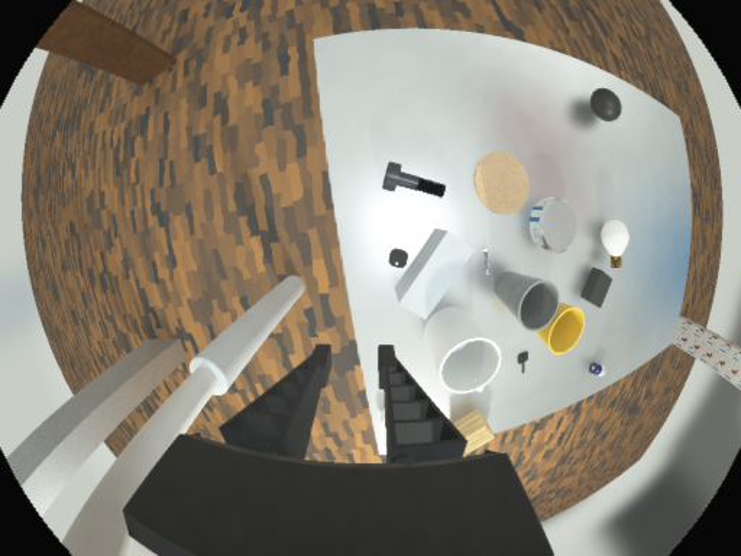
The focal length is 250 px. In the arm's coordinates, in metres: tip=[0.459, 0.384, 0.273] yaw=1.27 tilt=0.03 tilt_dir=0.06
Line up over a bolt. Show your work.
Bolt: at (410, 181)
Spot straight below the gripper: (365, 264)
Error right in the image ≈ 0.057 m
Error up in the image ≈ 0.111 m
Image right, in the arm's axes = (cos(yaw), sin(yaw)) = (cos(1.27), sin(1.27)) = (0.296, 0.955)
Image up, in the arm's axes = (-sin(yaw), cos(yaw)) = (-0.955, 0.296)
Move = error right × image right + error up × image up = 0.057 × (0.296, 0.955) + 0.111 × (-0.955, 0.296) = (-0.089, 0.087) m
New position = tip + move = (0.459, 0.384) + (-0.089, 0.087) = (0.370, 0.471) m
Length of the move = √((-0.089)² + 0.087²) = 0.124 m
Lined up before moving (within 0.02 m)? 0.124 ≥ 0.02, so no
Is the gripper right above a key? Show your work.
Key: at (400, 252)
Spot straight below the gripper: (365, 264)
Error right in the image ≈ 0.047 m
Error up in the image ≈ 0.017 m
Image right, in the arm's axes = (cos(yaw), sin(yaw)) = (cos(1.27), sin(1.27)) = (0.296, 0.955)
Image up, in the arm's axes = (-sin(yaw), cos(yaw)) = (-0.955, 0.296)
Move = error right × image right + error up × image up = 0.047 × (0.296, 0.955) + 0.017 × (-0.955, 0.296) = (-0.002, 0.050) m
New position = tip + move = (0.459, 0.384) + (-0.002, 0.050) = (0.457, 0.434) m
Length of the move = √((-0.002)² + 0.050²) = 0.050 m
Lined up (within 0.02 m)? 0.050 ≥ 0.02, so no
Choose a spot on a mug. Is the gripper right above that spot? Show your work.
Mug: at (465, 359)
Spot straight below the gripper: (365, 264)
Error right in the image ≈ 0.150 m
Error up in the image ≈ -0.140 m
Image right, in the arm's axes = (cos(yaw), sin(yaw)) = (cos(1.27), sin(1.27)) = (0.296, 0.955)
Image up, in the arm's axes = (-sin(yaw), cos(yaw)) = (-0.955, 0.296)
Move = error right × image right + error up × image up = 0.150 × (0.296, 0.955) + (-0.140) × (-0.955, 0.296) = (0.178, 0.102) m
New position = tip + move = (0.459, 0.384) + (0.178, 0.102) = (0.637, 0.486) m
Length of the move = √(0.178² + 0.102²) = 0.205 m
Lined up (within 0.02 m)? 0.205 ≥ 0.02, so no
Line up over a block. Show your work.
Block: at (432, 271)
Spot straight below the gripper: (365, 264)
Error right in the image ≈ 0.078 m
Error up in the image ≈ 0.004 m
Image right, in the arm's axes = (cos(yaw), sin(yaw)) = (cos(1.27), sin(1.27)) = (0.296, 0.955)
Image up, in the arm's axes = (-sin(yaw), cos(yaw)) = (-0.955, 0.296)
Move = error right × image right + error up × image up = 0.078 × (0.296, 0.955) + 0.004 × (-0.955, 0.296) = (0.019, 0.076) m
New position = tip + move = (0.459, 0.384) + (0.019, 0.076) = (0.478, 0.460) m
Length of the move = √(0.019² + 0.076²) = 0.078 m
Lined up before moving (within 0.02 m)? 0.078 ≥ 0.02, so no
